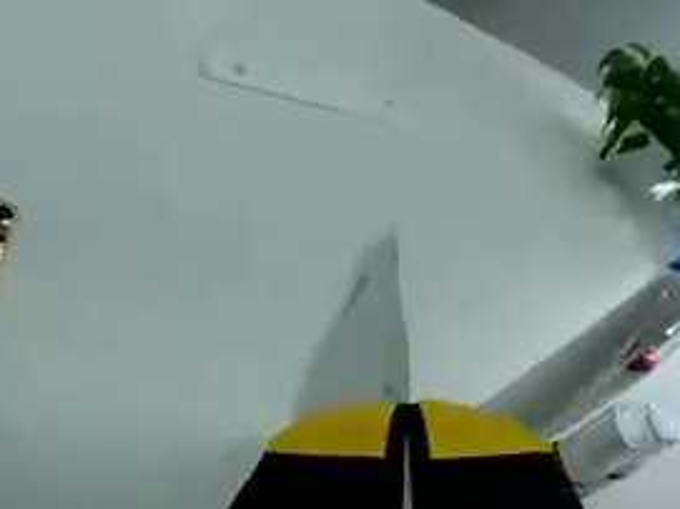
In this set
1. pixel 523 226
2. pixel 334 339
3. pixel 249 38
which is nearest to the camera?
pixel 334 339

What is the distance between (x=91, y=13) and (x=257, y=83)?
0.180 meters

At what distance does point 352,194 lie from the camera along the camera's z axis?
0.456 metres

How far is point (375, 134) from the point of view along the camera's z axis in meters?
0.555

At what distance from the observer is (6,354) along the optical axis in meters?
0.217

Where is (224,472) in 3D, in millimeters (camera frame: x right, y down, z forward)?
(-58, 109, 243)

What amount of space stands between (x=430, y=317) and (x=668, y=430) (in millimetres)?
204

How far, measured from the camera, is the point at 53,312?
0.246m

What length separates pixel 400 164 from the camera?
54.0 cm

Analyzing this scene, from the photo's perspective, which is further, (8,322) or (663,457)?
(663,457)

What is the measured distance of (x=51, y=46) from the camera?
1.194 ft

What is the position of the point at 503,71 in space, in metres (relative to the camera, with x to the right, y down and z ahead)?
(0.360, -0.399, 1.082)

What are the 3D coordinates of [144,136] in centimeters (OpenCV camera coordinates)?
(-14.6, -8.2, 36.6)

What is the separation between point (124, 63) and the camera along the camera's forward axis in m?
0.406

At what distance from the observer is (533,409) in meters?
0.257

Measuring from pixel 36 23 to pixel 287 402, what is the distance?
364mm

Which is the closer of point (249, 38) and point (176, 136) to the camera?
point (176, 136)

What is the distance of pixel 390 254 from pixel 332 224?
0.175 feet

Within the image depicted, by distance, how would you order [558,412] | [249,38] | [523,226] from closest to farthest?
1. [558,412]
2. [249,38]
3. [523,226]

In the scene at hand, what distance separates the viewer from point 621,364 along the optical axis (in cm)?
24.2

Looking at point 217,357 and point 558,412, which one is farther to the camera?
point 217,357

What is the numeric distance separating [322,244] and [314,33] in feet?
1.274

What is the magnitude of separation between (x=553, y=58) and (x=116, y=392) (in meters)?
2.958
